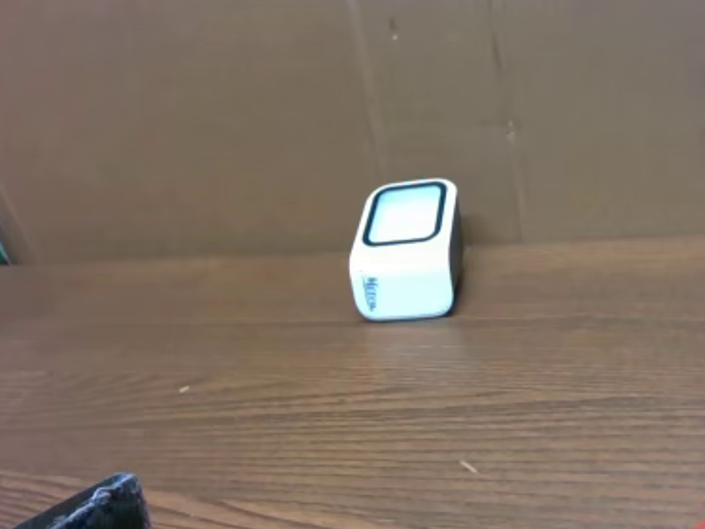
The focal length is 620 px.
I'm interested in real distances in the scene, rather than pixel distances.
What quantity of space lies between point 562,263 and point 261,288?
12.62 inches

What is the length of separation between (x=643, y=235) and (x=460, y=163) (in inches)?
7.76

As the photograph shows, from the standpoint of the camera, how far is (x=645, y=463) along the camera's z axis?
1.028ft

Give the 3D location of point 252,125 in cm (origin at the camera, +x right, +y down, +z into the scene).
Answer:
(-11.0, -15.8, 72.7)

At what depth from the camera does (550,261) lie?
56.9 centimetres

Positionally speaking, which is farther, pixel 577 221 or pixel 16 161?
pixel 16 161

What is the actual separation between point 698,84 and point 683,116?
29 millimetres

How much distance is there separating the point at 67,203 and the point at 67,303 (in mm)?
204

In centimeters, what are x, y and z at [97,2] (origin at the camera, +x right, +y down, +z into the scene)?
(-28.7, -29.9, 75.5)

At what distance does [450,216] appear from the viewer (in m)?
0.54

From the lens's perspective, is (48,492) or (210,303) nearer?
(48,492)

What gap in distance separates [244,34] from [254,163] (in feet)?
0.47

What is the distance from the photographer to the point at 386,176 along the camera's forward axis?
673 mm

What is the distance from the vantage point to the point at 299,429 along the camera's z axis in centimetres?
42.9

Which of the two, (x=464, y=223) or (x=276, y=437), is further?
(x=464, y=223)

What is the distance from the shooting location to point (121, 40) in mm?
761

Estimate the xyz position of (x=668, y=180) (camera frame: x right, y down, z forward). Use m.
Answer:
(0.294, -0.079, 0.538)

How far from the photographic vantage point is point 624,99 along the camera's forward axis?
1.734ft

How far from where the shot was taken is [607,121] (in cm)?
54.3

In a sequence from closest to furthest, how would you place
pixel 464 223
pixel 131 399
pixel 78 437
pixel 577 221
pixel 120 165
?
pixel 78 437 → pixel 131 399 → pixel 577 221 → pixel 464 223 → pixel 120 165

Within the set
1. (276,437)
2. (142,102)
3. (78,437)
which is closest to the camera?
(276,437)

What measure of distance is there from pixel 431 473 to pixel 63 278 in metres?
0.69

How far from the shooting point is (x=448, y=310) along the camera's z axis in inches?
20.42
